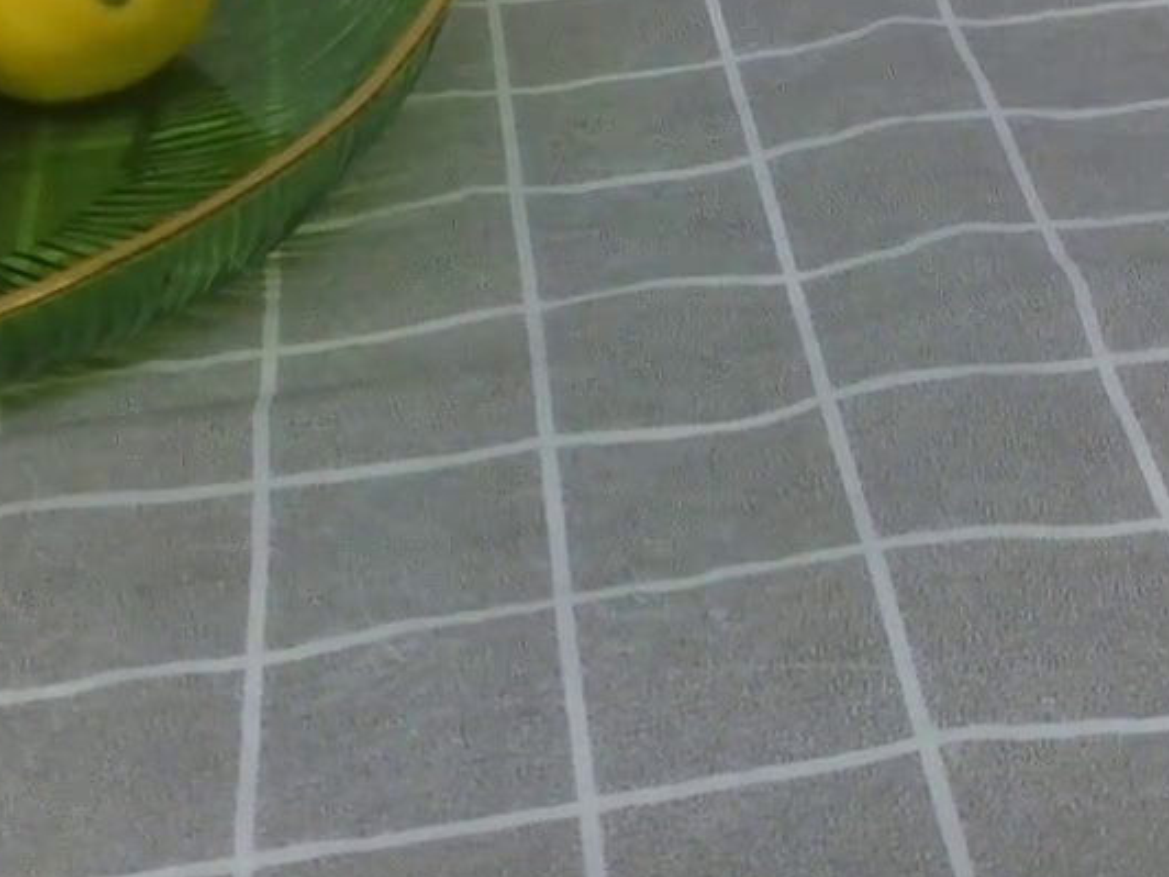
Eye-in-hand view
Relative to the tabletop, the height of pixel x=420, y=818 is 0 mm.
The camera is 214 mm above the tabletop.
